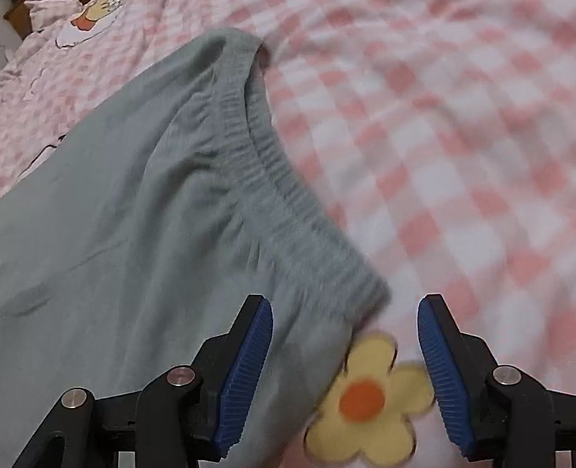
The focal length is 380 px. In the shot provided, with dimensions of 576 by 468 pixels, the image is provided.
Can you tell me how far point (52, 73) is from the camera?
1.683 feet

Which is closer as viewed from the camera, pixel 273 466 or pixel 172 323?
pixel 273 466

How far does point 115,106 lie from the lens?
0.317 m

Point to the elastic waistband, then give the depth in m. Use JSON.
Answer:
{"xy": [286, 176], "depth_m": 0.192}

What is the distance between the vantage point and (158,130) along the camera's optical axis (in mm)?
268

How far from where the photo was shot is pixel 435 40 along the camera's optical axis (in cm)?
19.9

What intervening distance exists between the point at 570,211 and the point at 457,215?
0.051m

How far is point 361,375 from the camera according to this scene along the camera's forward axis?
0.129 metres

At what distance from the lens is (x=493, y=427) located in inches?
2.40

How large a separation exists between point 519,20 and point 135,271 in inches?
11.20

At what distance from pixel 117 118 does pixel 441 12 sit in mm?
285

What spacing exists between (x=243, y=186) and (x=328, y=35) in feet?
0.453

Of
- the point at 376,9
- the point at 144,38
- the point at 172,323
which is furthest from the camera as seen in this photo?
the point at 144,38

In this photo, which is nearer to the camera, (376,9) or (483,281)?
(483,281)

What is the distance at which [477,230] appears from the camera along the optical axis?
0.450 feet

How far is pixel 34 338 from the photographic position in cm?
20.9

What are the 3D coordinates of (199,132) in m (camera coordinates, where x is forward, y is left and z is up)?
(0.227, 0.057, 0.062)

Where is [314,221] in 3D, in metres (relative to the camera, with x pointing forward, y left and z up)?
(0.172, -0.012, 0.006)
